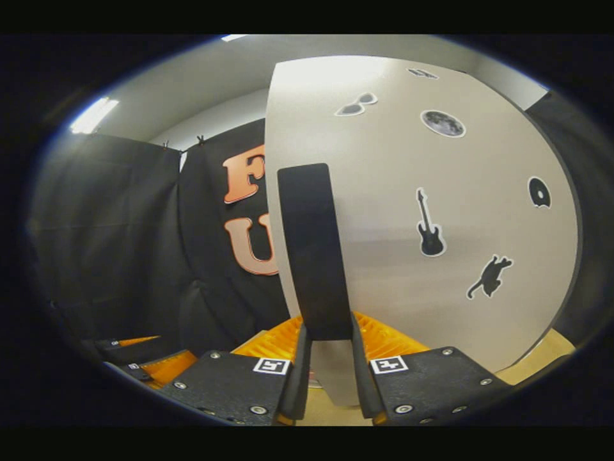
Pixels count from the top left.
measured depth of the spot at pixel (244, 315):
0.822 metres
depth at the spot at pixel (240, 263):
0.841 metres
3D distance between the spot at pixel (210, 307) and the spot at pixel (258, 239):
0.421 metres
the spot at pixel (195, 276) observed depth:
0.790 metres
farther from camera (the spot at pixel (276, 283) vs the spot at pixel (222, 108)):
The spot at pixel (222, 108)
